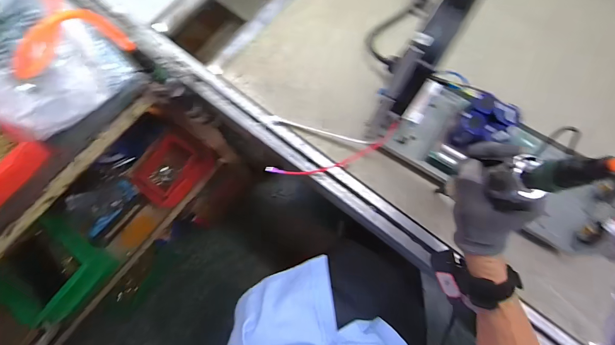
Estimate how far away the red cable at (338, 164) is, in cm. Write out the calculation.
Opposite edges: (264, 171), (400, 123)
Actual span ≈ 22.9 cm
Span in the image = sqrt((400 - 264)^2 + (171 - 123)^2) = 144 px
Focal length ≈ 320 px
Depth = focal length * actual span / span in the image = 320 * 22.9 / 144 = 50.9 cm
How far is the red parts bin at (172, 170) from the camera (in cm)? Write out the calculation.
Opposite edges: (145, 197), (200, 143)
Actual span ≈ 21.9 cm
Span in the image = sqrt((200 - 145)^2 + (197 - 143)^2) = 77 px
Depth = focal length * actual span / span in the image = 320 * 21.9 / 77 = 91.0 cm
